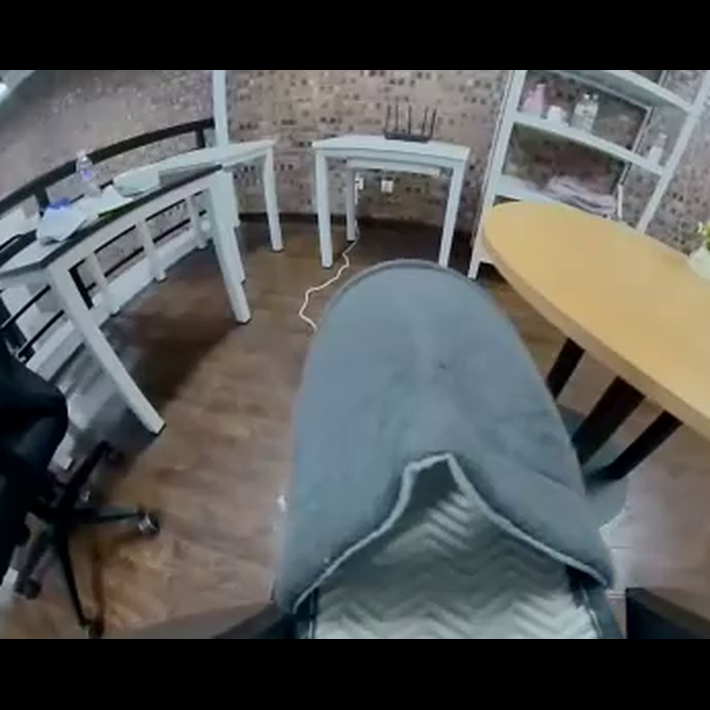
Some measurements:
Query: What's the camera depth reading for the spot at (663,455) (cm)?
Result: 103.7cm
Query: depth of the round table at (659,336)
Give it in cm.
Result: 37.0cm
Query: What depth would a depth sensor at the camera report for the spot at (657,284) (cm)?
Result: 53.8cm
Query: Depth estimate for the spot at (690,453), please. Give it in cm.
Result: 101.8cm
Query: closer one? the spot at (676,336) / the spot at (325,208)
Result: the spot at (676,336)
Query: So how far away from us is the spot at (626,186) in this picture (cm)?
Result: 189.8cm
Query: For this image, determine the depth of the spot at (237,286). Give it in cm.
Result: 185.0cm
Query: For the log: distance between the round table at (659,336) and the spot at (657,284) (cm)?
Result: 30.3cm
